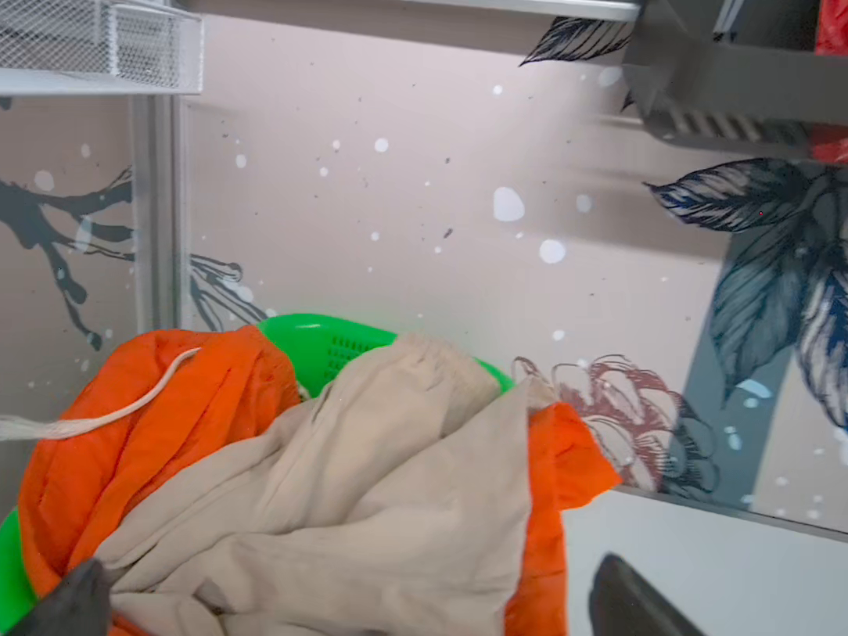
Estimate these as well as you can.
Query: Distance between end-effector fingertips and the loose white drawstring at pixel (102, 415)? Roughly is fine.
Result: I estimate 29 centimeters.
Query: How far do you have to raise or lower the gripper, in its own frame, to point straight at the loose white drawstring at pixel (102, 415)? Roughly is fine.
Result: It's 14 centimeters down in the gripper's frame.
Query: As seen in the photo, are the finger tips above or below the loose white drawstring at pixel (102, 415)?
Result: The finger tips appear below the loose white drawstring at pixel (102, 415) in the photo.
